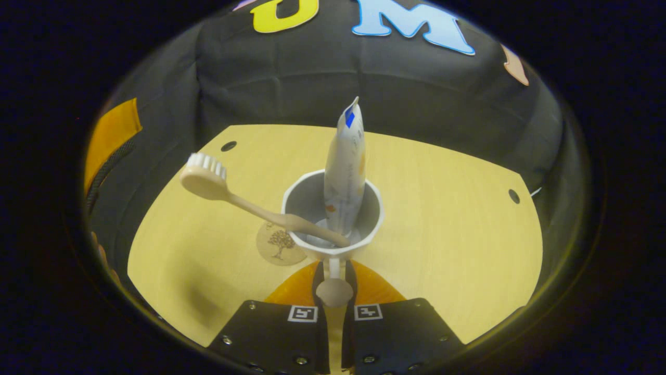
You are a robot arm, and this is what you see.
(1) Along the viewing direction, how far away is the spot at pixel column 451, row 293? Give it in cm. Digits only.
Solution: 15.2
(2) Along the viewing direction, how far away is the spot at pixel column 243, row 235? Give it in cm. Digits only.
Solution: 23.3
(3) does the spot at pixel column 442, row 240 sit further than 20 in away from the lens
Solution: No.
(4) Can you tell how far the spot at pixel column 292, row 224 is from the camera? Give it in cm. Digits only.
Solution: 10.5
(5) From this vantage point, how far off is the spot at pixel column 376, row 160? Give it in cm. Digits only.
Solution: 36.2
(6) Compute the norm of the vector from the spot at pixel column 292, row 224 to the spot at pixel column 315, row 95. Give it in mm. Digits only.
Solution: 552
